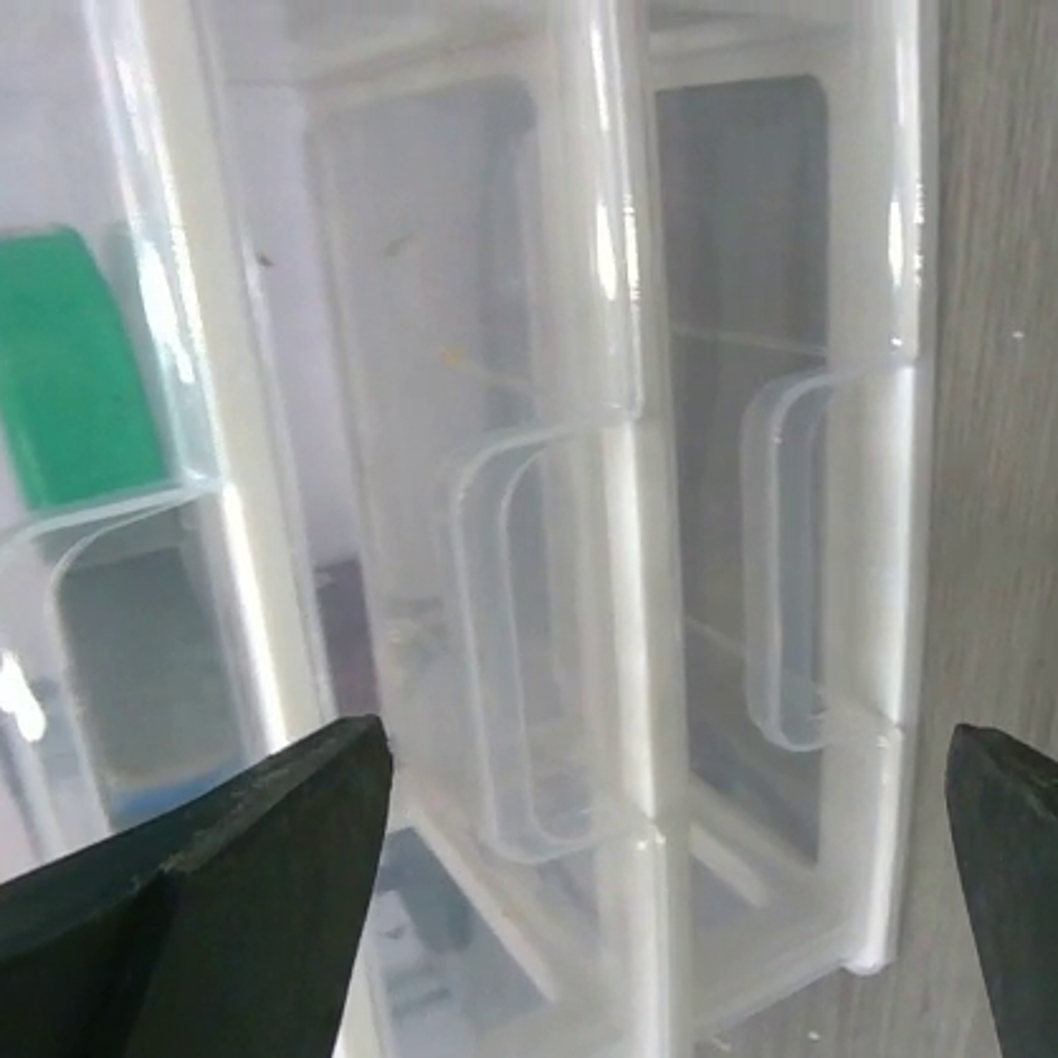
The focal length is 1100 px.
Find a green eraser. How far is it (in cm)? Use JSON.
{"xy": [62, 368], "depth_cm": 16.3}
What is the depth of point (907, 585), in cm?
24.0
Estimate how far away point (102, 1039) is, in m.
0.08
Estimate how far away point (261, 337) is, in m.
0.15
